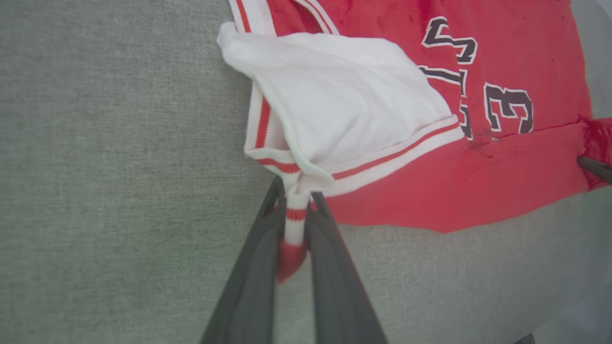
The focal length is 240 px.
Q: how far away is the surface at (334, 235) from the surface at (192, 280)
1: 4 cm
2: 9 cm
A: 2
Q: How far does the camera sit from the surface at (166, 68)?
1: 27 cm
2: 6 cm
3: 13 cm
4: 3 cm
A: 3
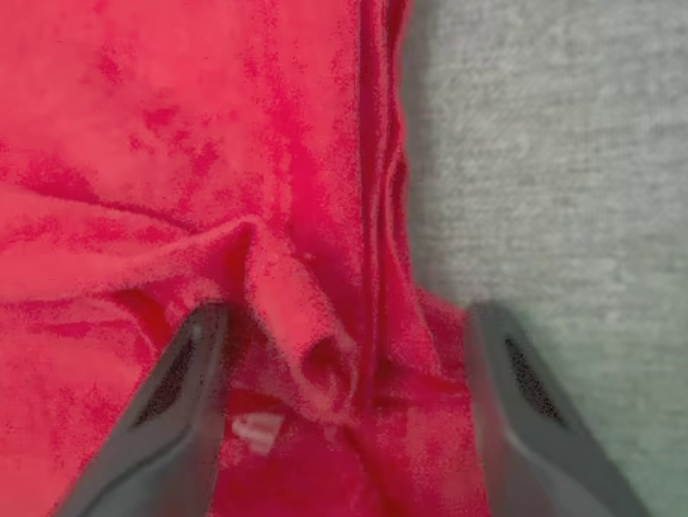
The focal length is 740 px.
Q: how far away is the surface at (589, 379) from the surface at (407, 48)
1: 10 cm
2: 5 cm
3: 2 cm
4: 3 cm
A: 2
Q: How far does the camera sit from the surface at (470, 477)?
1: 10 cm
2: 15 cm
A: 1
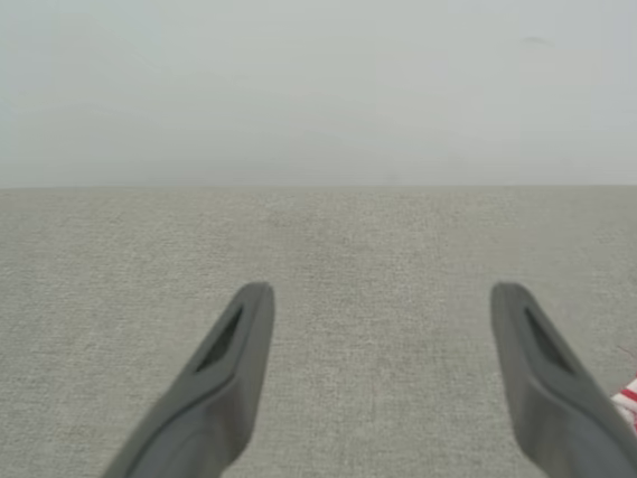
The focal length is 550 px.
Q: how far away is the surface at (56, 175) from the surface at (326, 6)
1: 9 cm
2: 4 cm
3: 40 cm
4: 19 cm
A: 3
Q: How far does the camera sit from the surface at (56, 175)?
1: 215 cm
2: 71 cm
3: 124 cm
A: 2
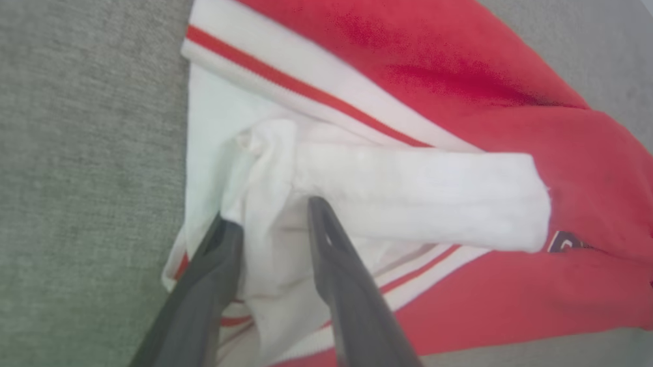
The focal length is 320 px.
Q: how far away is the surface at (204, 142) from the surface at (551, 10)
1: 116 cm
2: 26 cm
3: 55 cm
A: 2
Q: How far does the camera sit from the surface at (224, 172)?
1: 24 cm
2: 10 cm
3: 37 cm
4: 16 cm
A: 2
